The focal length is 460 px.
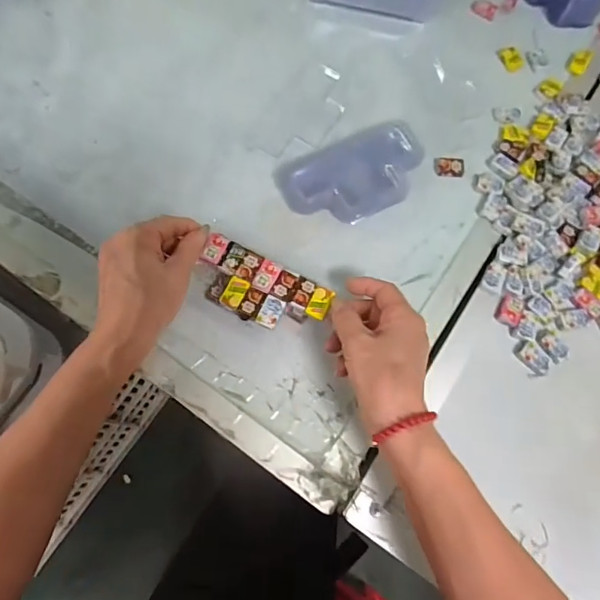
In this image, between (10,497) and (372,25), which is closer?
(10,497)

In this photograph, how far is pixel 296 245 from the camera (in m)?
0.421

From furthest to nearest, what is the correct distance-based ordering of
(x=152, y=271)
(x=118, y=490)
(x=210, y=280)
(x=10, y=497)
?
(x=118, y=490) > (x=210, y=280) > (x=152, y=271) > (x=10, y=497)

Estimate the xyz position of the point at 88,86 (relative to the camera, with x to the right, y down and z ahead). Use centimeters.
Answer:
(-22.3, -22.5, 47.9)

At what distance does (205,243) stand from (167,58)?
0.812 feet

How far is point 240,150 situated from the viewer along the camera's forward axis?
1.503 ft

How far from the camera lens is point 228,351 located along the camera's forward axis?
0.385 meters

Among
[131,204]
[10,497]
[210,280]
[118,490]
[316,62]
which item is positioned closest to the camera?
[10,497]

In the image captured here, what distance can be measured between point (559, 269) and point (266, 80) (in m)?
0.344

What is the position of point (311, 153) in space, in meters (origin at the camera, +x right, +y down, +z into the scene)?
(0.012, -0.146, 0.453)

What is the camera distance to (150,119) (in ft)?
1.536

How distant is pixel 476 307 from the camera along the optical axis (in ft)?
1.340

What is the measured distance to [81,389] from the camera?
11.30 inches

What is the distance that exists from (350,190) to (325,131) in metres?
0.076

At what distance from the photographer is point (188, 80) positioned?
0.479 metres

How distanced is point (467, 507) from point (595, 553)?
0.583ft

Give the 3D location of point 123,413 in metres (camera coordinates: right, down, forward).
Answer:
(-0.334, 0.214, 0.863)

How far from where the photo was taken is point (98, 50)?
0.490 m

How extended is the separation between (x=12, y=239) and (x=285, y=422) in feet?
0.975

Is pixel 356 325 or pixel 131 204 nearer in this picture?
pixel 356 325

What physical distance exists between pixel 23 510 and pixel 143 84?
410mm

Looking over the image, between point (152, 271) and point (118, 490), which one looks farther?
point (118, 490)

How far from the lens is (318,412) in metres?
0.378
